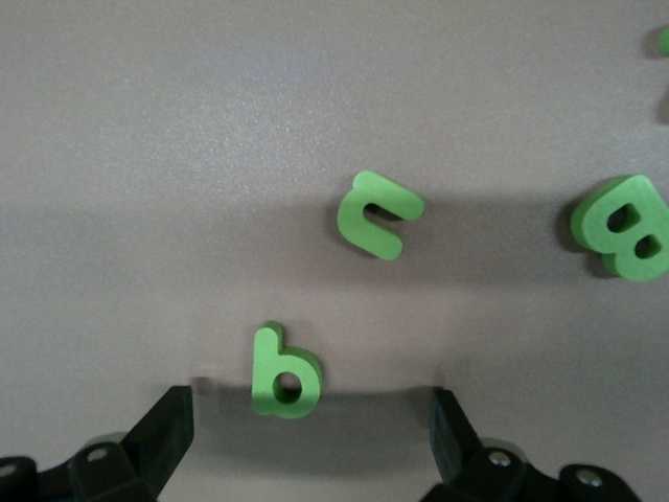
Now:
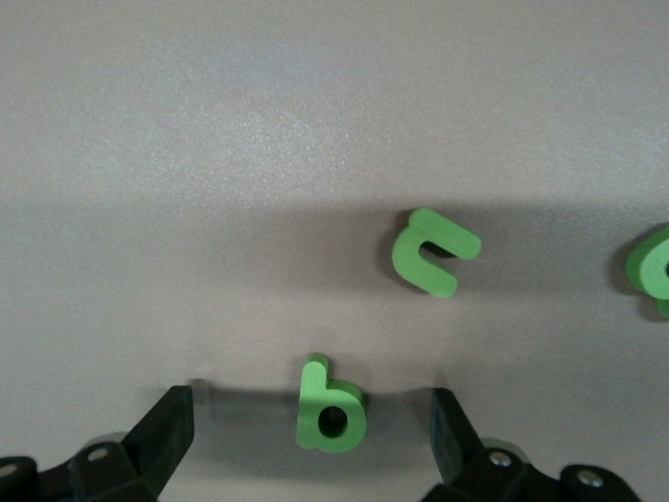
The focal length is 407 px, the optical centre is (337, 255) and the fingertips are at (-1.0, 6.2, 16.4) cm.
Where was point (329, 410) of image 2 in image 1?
[284, 376]
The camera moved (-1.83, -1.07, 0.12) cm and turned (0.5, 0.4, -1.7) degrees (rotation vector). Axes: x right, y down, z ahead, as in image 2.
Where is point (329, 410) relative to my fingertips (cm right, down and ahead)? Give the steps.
In image 1: (284, 376)
Lens distortion: small
Corrected for the turn = (284, 376) rotated by (-0.5, -0.4, 1.7) degrees = (277, 378)
Parallax in x = 277 - 329 = -52 px
Pixels from centre = 277 - 337 = -60 px
Depth = (focal length · move right - pixels from centre · move ahead) / parallax = (407 · (-1.83) - (-60) · 0.12) / (-52) = (-744.81 - (-7.2)) / (-52) = -737.61 / (-52) = 14.2 cm
Right of the camera = (x - centre x) · depth / focal length = (329 - 337) · 14.2 / 407 = -0.3 cm
Down from the camera = (y - centre y) · depth / focal length = (410 - 255) · 14.2 / 407 = 5.4 cm
From the fingertips = (right, down, depth) - fingertips = (-0.3, 5.4, 14.2) - (-1.0, 6.2, 16.4) = (0.7, -0.8, -2.2) cm
Would closing now pinch that exact spot? yes
